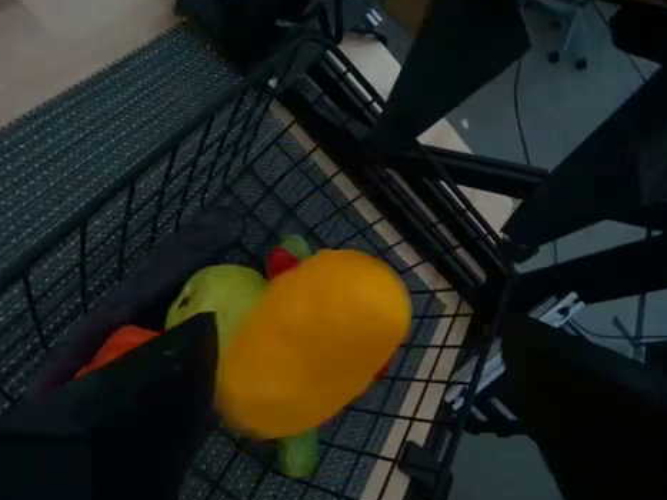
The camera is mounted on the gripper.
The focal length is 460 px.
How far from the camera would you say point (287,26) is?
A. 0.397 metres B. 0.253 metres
A. 0.397 metres
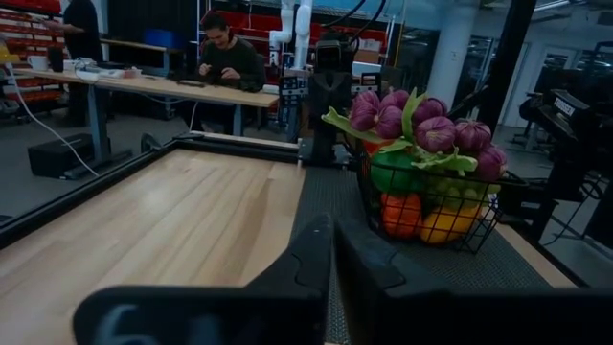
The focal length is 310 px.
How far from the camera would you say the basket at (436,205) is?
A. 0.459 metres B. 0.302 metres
A. 0.459 metres
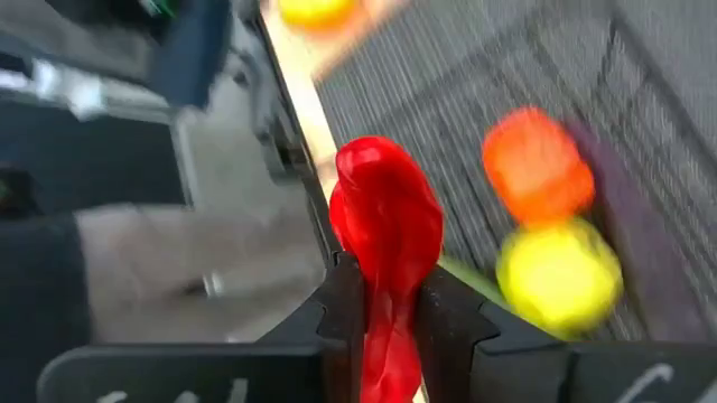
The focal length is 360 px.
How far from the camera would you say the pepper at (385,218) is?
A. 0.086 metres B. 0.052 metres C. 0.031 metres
A. 0.086 metres
